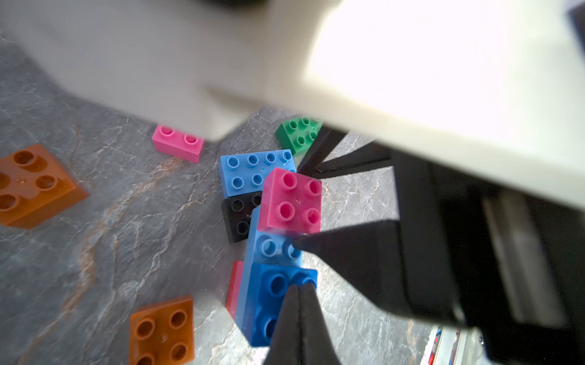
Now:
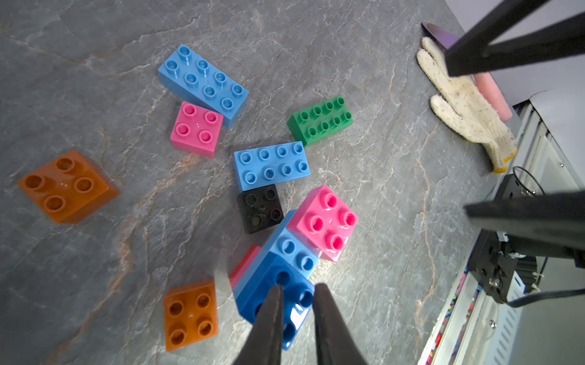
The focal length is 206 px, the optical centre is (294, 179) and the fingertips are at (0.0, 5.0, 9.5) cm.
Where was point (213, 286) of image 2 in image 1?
[190, 303]
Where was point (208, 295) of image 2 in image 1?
[185, 311]
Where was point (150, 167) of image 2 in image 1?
[126, 169]
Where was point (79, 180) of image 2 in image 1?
[40, 177]
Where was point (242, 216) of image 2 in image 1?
[226, 224]
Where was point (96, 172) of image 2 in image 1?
[62, 170]
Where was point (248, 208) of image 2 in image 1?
[233, 215]
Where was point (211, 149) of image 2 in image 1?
[196, 152]
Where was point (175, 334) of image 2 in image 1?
[141, 359]
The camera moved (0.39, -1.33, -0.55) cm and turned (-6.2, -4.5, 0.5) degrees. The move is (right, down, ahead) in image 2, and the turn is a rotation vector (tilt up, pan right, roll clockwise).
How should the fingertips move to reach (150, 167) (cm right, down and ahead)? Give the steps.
In image 1: (126, 169)
Lens distortion: small
With the camera's turn undone = (126, 169) rotated by (6.2, 4.5, -0.5) degrees = (150, 149)
Shift in y = 149 - 167 = -18 px
Pixels from centre = 149 - 179 = -30 px
Depth = (focal length * move down - pixels from centre * move ahead) / shift = (206 * (-1.33) - (-30) * (-0.55)) / (-18) = (-273.98 - 16.5) / (-18) = -290.48 / (-18) = 16.1 cm
Right of the camera ≈ -11.4 cm
Down from the camera ≈ -0.9 cm
Offset = (right, down, depth) - fingertips = (-11.4, -0.9, 16.1) - (0.0, 5.0, 9.5) = (-11.4, -5.9, 6.6) cm
If I closed now, would that point be between the fingertips? no
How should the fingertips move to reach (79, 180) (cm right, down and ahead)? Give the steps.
In image 1: (40, 177)
Lens distortion: small
With the camera's turn undone = (40, 177) rotated by (6.2, 4.5, -0.5) degrees = (76, 158)
Shift in y = 158 - 180 = -22 px
Pixels from centre = 158 - 179 = -21 px
Depth = (focal length * move down - pixels from centre * move ahead) / shift = (206 * (-1.33) - (-21) * (-0.55)) / (-22) = (-273.98 - 11.55) / (-22) = -285.53 / (-22) = 13.0 cm
Right of the camera = (x - centre x) * depth / focal length = (79 - 294) * 13.0 / 206 = -13.6 cm
Down from the camera = (y - centre y) * depth / focal length = (180 - 179) * 13.0 / 206 = 0.1 cm
Offset = (right, down, depth) - fingertips = (-13.6, 0.1, 13.0) - (0.0, 5.0, 9.5) = (-13.6, -4.9, 3.5) cm
If I closed now, would that point be between the fingertips? no
